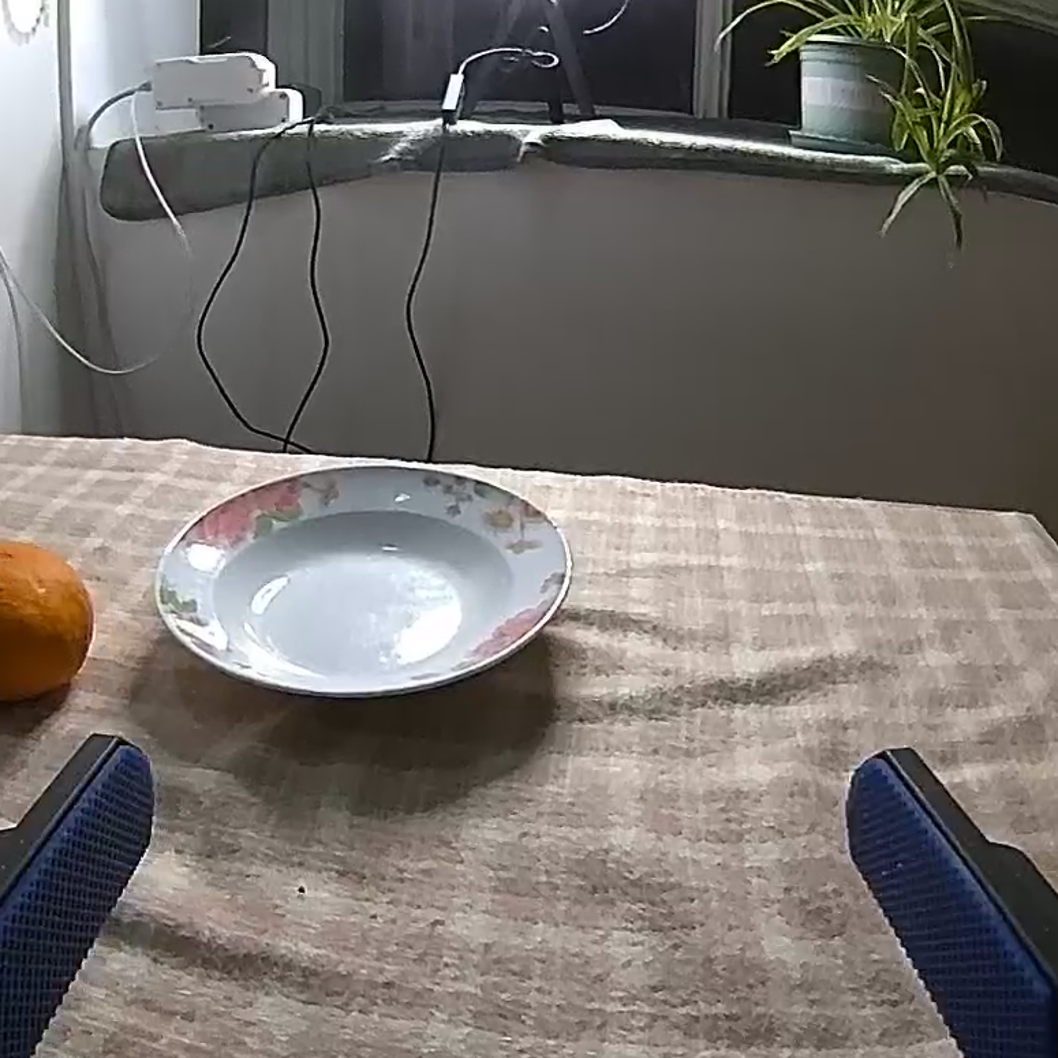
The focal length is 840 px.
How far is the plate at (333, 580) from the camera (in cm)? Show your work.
True size ~ 17.4 cm
Edge pixels: (157, 580), (567, 580)
Size in the image = 567 - 157 = 410 px
Depth = focal length * true size / size in the image = 840 * 17.4 / 410 = 35.6 cm
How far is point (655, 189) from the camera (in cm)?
67.8
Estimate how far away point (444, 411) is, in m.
0.796
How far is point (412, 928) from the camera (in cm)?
22.6
